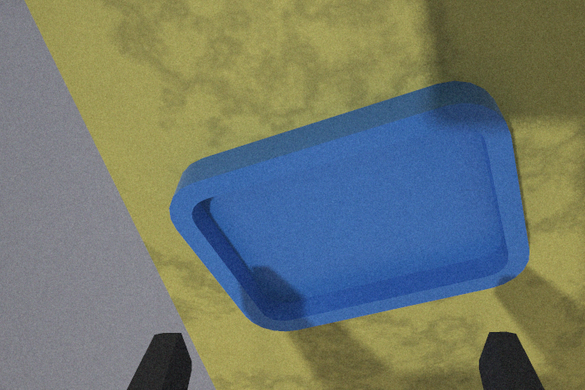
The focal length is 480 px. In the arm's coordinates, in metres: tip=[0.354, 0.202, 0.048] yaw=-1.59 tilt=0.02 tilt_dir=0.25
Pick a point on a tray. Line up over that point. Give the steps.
Tray: pixel (360, 210)
Where the gripper would land: (335, 233)
Error right in the picture: about 0.008 m
Error up in the picture: about 0.009 m
Picture right, in the arm's axes = (cos(yaw), sin(yaw)) = (cos(-1.59), sin(-1.59)) = (-0.019, -1.000)
Picture up, in the arm's axes = (-sin(yaw), cos(yaw)) = (1.000, -0.019)
Move = error right * picture right + error up * picture up = 0.008 * (-0.019, -1.000) + 0.009 * (1.000, -0.019) = (0.009, -0.008) m
Target = tip + move = (0.354, 0.202) + (0.009, -0.008) = (0.363, 0.194) m
Distance to move = sqrt(0.009^2 + (-0.008)^2) = 0.012 m
Lined up before the move (within 0.02 m)? 0.012 < 0.02, so yes
